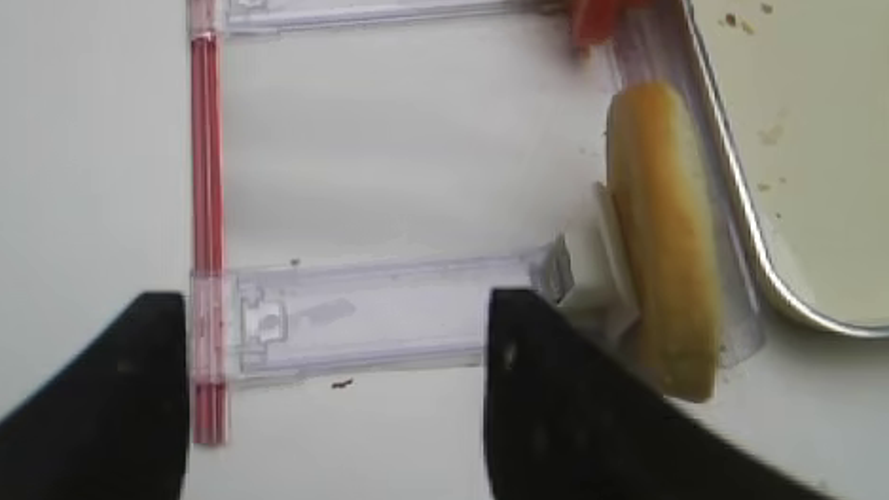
**Question:** tcp to the red strip @ (201,72) along the approach axis, how far
**Answer:** 0.250 m

**Question:** Does the red strip @ (201,72) appear on the right-hand side relative to the gripper? Write 1 for yes and 0 for no.
**Answer:** 0

**Question:** The tray @ (821,110) - right of the hand or not? Write 1 for yes and 0 for no.
**Answer:** 1

